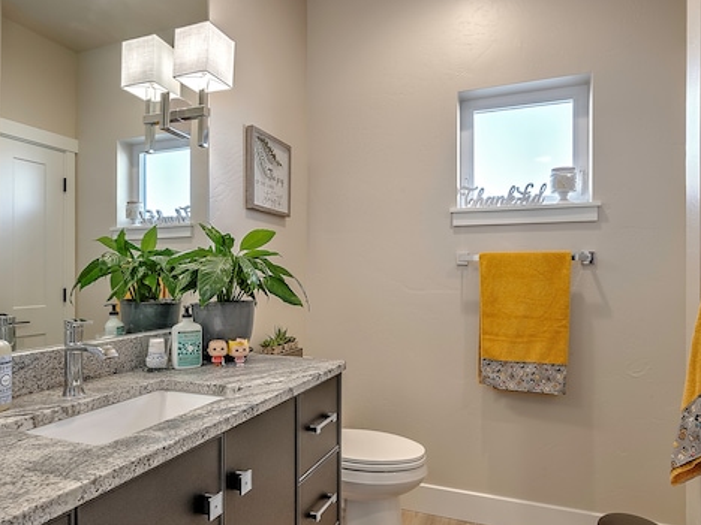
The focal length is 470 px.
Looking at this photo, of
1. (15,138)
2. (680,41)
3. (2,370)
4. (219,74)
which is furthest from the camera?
(680,41)

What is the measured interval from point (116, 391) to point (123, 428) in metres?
0.10

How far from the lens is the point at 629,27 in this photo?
6.90 feet

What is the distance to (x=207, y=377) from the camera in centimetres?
132

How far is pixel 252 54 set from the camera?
213 cm

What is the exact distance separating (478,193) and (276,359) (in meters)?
1.33

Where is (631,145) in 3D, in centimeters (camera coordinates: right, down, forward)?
(121, -50, 208)

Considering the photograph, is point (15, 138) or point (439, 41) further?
point (439, 41)

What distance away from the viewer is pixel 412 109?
7.91ft

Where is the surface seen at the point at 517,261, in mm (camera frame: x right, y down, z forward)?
(753, -3, 2136)

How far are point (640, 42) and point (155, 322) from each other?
2.29 m

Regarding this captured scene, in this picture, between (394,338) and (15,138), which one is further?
(394,338)

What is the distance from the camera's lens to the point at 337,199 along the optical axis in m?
2.55

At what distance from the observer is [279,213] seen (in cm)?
229

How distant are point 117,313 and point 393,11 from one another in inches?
79.7

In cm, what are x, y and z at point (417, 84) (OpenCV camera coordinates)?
(33, -90, 241)

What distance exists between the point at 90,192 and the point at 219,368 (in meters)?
0.66

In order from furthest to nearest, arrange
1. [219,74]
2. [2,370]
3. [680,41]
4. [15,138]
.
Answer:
1. [680,41]
2. [219,74]
3. [15,138]
4. [2,370]

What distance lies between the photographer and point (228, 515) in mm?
944

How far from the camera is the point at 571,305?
2.14 metres

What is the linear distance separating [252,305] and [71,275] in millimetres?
579

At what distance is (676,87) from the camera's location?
6.69 feet
